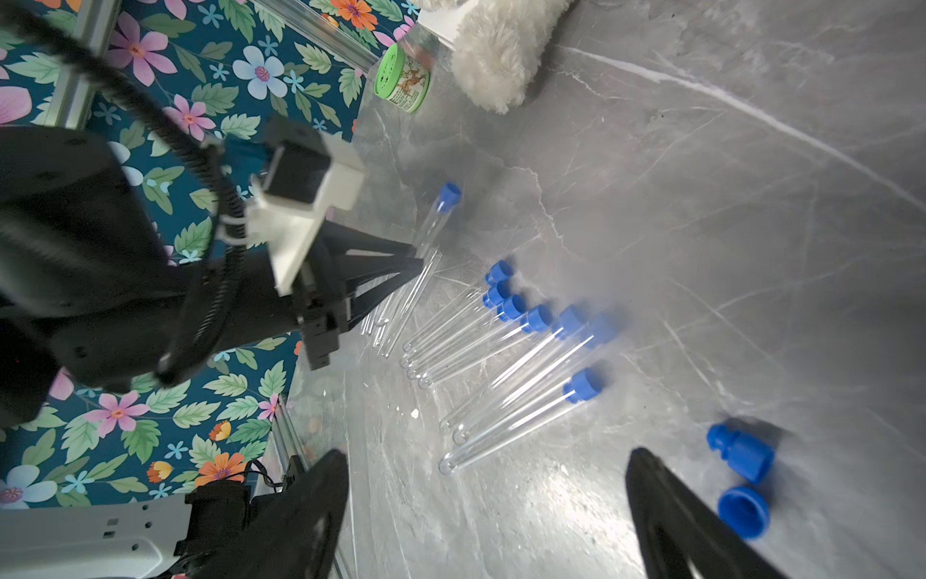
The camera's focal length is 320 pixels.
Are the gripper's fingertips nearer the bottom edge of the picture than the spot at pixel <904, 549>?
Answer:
no
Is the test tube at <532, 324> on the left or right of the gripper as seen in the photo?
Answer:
right
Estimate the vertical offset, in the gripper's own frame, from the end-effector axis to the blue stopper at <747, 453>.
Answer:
down: 1.2 inches
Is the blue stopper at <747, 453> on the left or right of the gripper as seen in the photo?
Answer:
right
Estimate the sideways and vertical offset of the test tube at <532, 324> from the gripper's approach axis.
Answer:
right: 1.4 inches and down: 1.4 inches
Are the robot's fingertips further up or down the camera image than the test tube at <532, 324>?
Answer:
down
